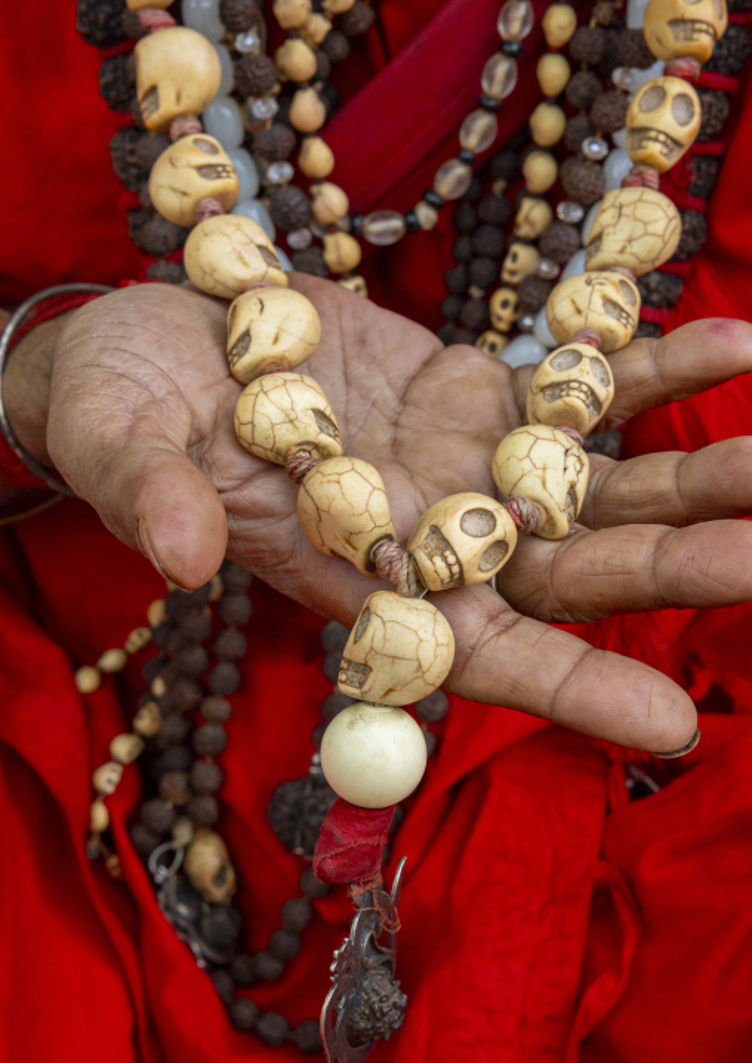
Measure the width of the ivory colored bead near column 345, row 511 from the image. ~19 millimeters
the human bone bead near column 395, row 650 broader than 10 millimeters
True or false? true
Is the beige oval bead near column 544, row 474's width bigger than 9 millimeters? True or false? true
